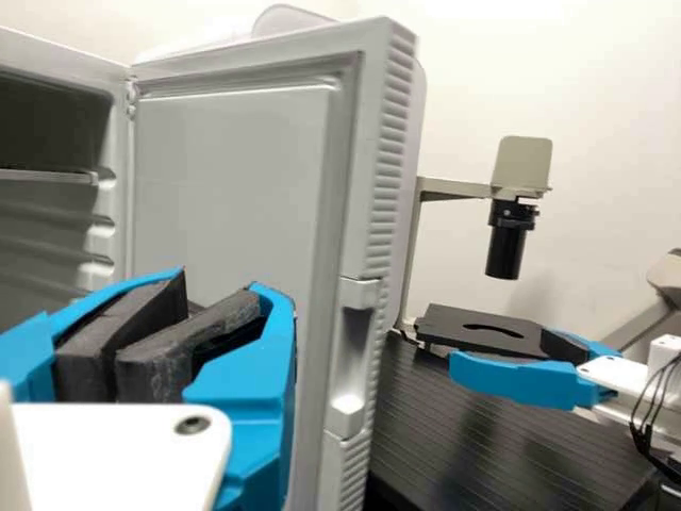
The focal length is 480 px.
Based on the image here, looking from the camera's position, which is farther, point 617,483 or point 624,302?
point 624,302

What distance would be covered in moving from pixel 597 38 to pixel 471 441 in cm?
80.5

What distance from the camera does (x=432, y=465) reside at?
0.45 meters

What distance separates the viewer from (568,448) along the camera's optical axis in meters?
0.51

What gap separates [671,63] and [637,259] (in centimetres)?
34.8

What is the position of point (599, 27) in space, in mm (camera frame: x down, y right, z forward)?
(-424, 494, 905)

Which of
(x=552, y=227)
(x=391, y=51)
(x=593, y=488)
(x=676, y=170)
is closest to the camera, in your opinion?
(x=391, y=51)

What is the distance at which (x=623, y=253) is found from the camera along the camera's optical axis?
90.3cm

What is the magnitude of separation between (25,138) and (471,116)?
93.7 centimetres

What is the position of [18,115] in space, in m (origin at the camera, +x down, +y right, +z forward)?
(-0.100, -0.233, 0.351)

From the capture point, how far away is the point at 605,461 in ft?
1.60

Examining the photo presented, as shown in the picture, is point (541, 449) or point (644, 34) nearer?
point (541, 449)

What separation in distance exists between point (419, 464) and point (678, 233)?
2.280 ft

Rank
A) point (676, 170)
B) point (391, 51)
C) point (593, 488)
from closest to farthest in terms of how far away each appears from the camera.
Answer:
point (391, 51), point (593, 488), point (676, 170)

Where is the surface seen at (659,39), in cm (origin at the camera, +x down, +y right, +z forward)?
(-37.4, 56.7, 84.0)

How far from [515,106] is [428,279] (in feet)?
1.45

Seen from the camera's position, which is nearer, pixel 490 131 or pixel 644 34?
pixel 644 34

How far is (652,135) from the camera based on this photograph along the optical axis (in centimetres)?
85.9

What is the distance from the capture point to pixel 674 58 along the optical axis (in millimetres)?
829

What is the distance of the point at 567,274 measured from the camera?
968 millimetres

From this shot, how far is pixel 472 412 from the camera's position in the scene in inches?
21.93

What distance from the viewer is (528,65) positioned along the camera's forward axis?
1000mm

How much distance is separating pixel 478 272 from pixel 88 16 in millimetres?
900
